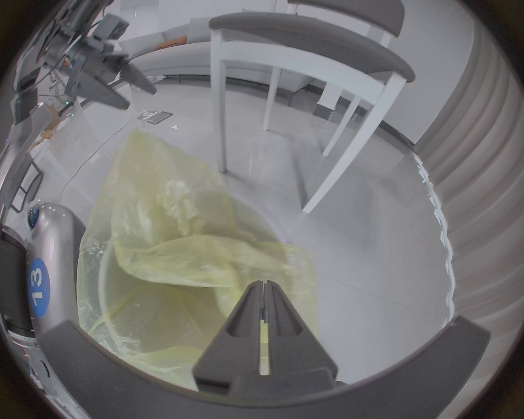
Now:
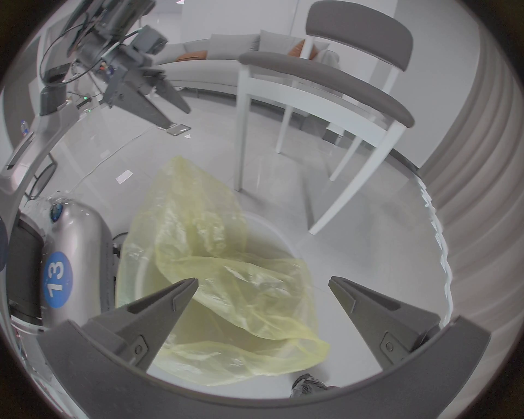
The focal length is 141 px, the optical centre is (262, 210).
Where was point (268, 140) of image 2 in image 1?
[255, 119]
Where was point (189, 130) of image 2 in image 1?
[170, 117]
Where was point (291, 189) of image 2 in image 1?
[280, 167]
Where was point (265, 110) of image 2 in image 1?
[250, 89]
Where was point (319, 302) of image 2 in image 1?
[316, 287]
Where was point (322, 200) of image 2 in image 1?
[316, 176]
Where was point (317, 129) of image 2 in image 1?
[307, 105]
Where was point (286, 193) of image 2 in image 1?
[275, 172]
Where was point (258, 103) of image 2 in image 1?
[242, 83]
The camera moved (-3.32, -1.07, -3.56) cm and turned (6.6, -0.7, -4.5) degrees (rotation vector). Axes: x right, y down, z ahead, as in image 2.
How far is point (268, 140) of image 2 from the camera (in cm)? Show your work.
Same point in image 1: (255, 119)
Lens distortion: too large to triangulate
Depth ≈ 83.5 cm
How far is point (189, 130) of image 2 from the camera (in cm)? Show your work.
Same point in image 1: (170, 117)
Lens distortion: too large to triangulate
Depth ≈ 78.4 cm
